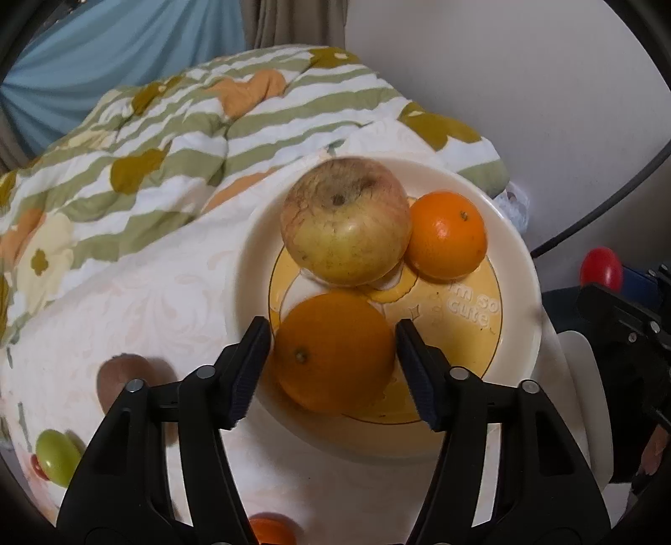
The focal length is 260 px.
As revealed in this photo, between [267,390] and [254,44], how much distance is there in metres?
1.309

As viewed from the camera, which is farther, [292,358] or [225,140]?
[225,140]

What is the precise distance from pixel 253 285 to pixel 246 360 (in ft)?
0.211

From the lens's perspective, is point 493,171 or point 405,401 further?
point 493,171

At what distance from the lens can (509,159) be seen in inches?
21.46

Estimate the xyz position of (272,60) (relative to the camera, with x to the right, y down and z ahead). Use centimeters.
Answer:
(-21.1, -66.5, 67.8)

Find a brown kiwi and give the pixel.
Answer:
(118, 373)

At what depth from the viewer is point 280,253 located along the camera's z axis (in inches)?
6.49

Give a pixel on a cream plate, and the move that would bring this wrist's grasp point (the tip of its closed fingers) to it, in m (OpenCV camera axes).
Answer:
[518,268], offset (0.131, -0.026, 0.020)

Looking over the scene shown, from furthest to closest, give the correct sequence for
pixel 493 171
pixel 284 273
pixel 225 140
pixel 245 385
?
pixel 225 140 > pixel 493 171 > pixel 284 273 > pixel 245 385

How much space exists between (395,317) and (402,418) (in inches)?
2.48

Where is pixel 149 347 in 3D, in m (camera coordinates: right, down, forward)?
(-0.128, 0.064, 0.137)

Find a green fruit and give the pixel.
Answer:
(56,457)

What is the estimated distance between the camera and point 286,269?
0.163 metres

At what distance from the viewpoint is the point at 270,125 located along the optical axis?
1.743 feet

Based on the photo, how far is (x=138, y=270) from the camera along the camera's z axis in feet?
0.535

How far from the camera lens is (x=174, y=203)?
1.148 feet

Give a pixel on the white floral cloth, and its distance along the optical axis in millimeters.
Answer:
(147,302), 151 millimeters

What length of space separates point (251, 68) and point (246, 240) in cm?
83.4

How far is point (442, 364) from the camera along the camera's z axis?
80mm

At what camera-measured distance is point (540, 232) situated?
0.539m

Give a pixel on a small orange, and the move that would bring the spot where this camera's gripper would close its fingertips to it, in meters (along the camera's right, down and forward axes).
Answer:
(447,241), offset (0.063, -0.043, 0.003)

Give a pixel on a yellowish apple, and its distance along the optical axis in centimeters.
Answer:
(346, 220), 11.2 centimeters
